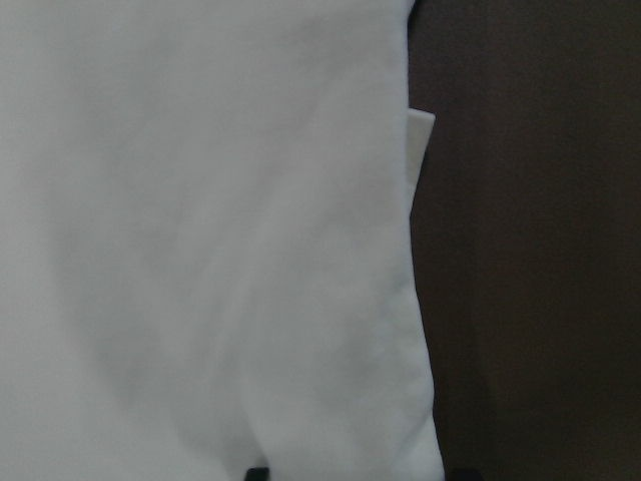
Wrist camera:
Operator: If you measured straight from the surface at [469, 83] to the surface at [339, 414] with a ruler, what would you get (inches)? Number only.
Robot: 4.5
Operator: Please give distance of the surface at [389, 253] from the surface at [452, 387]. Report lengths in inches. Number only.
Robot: 2.0
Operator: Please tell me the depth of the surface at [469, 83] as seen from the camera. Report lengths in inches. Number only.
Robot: 5.9
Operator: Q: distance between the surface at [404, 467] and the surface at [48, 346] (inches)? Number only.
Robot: 5.3
